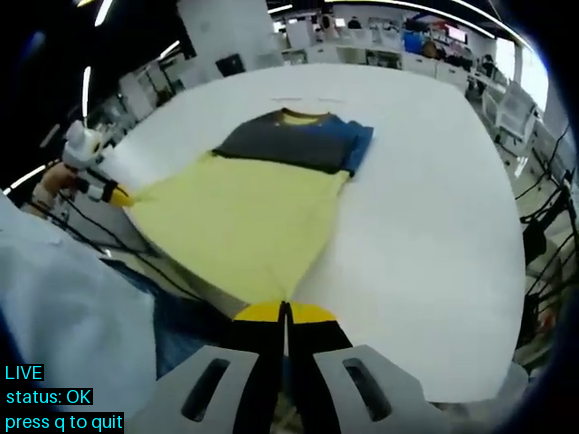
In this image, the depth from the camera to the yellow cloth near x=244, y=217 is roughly 0.272 metres.
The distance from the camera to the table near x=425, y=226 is 0.211 metres.
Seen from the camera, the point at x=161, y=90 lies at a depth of 4.136 metres.
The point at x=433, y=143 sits 0.296 metres from the camera.
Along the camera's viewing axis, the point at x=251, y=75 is 0.974 metres out.
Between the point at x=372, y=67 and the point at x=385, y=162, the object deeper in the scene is the point at x=372, y=67.
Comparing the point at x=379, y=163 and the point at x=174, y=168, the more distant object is the point at x=174, y=168.
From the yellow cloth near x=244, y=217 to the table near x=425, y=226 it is 0.257 metres.
